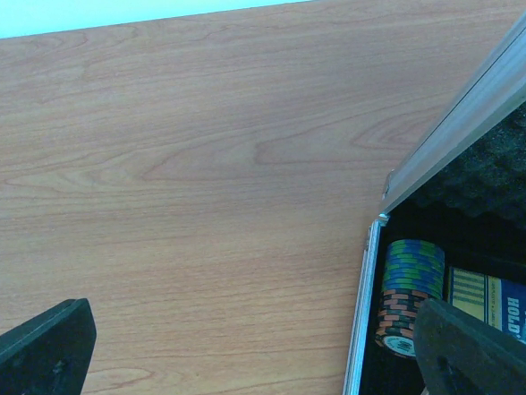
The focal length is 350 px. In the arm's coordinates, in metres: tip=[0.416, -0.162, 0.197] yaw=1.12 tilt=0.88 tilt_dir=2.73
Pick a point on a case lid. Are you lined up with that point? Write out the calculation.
Case lid: at (508, 77)
Going straight down, the gripper lands at: (264, 347)
Gap right in the picture ≈ 0.084 m
Gap up in the picture ≈ 0.075 m
Picture right, in the arm's axes = (cos(yaw), sin(yaw)) = (cos(1.12), sin(1.12)) = (0.436, 0.900)
Picture up, in the arm's axes = (-sin(yaw), cos(yaw)) = (-0.900, 0.436)
Move = gap right × picture right + gap up × picture up = 0.084 × (0.436, 0.900) + 0.075 × (-0.900, 0.436) = (-0.031, 0.108) m
Target = tip + move = (0.416, -0.162) + (-0.031, 0.108) = (0.385, -0.054) m
Distance to move = √((-0.031)² + 0.108²) = 0.112 m
Lined up (within 0.02 m)? 0.112 ≥ 0.02, so no
